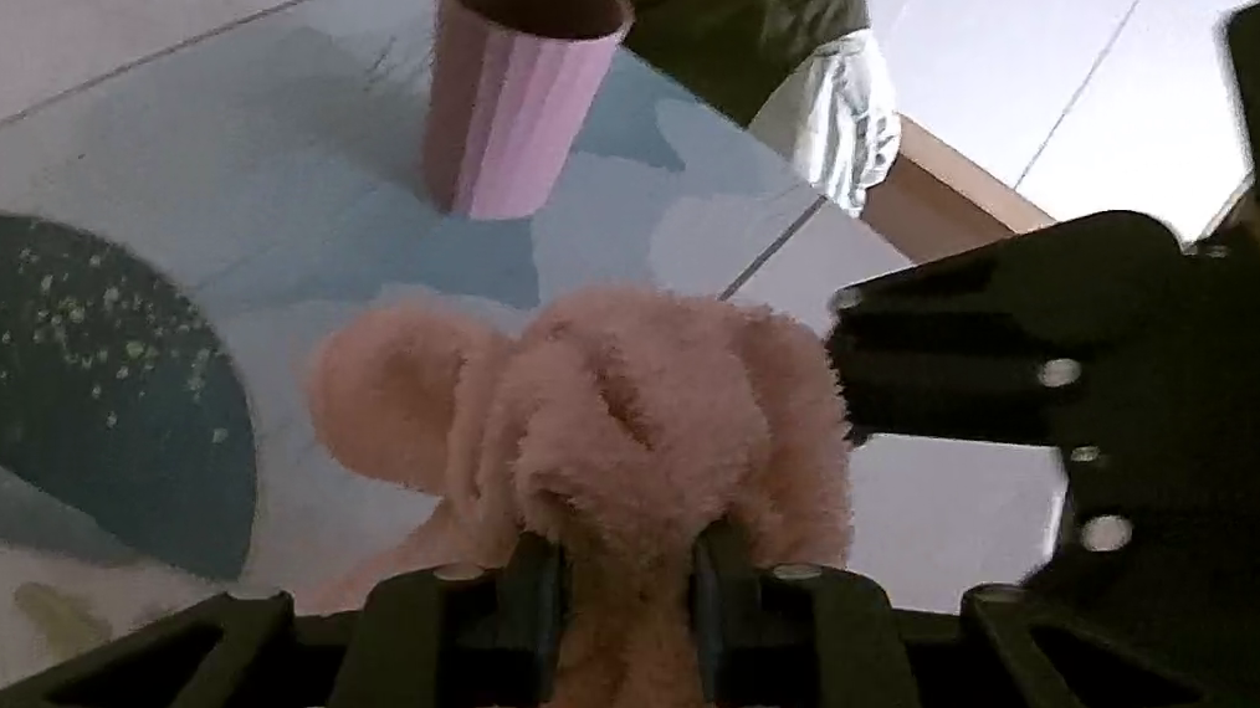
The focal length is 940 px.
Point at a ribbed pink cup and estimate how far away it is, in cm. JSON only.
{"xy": [518, 88], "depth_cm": 35.5}
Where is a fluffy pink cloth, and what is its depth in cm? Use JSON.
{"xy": [636, 424], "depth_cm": 14.9}
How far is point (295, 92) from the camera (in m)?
0.440
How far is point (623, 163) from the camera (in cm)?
47.9
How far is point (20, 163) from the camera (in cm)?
35.3
